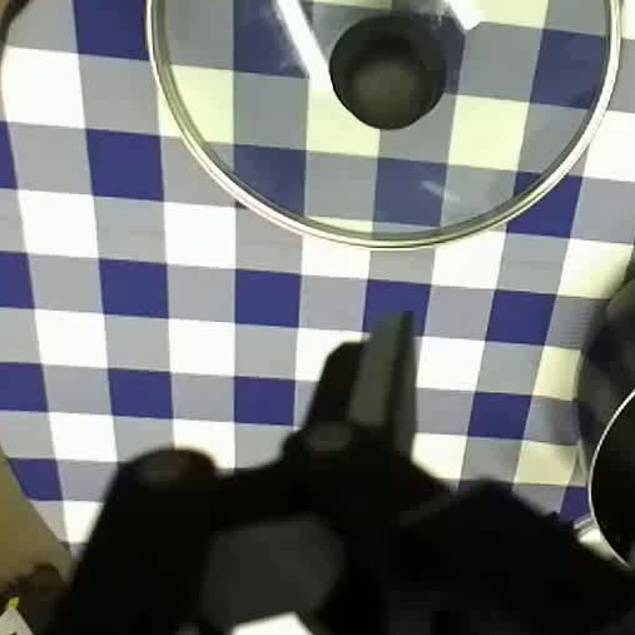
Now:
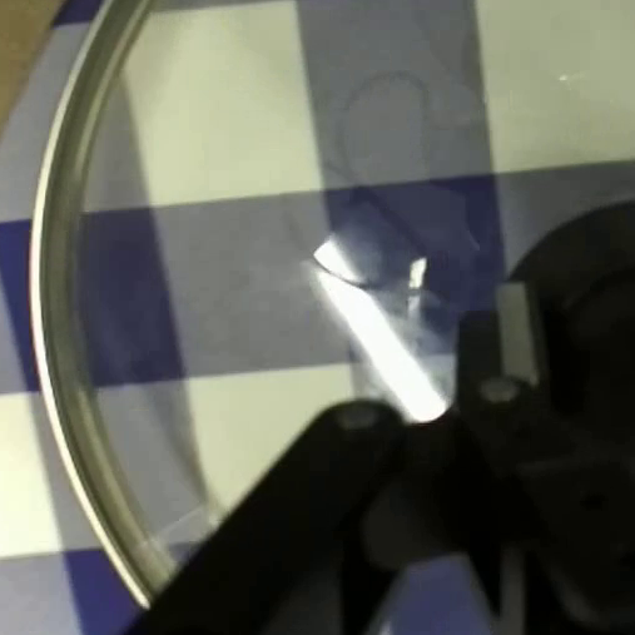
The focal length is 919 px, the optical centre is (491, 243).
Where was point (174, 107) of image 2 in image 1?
out of view
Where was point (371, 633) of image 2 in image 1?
on the gripper
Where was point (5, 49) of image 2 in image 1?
out of view
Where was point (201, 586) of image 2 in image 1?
on the gripper
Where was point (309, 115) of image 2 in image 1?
out of view
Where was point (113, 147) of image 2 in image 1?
out of view
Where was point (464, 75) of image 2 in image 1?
out of view
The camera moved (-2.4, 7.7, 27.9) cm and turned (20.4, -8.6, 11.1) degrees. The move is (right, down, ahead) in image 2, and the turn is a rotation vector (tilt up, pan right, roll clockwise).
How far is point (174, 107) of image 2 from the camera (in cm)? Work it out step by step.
Match in image 1: out of view, so can't triangulate
Depth ≈ 21.0 cm
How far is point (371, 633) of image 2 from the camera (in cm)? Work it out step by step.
Match in image 1: it moves with the camera, so can't triangulate
Depth ≈ 11.4 cm
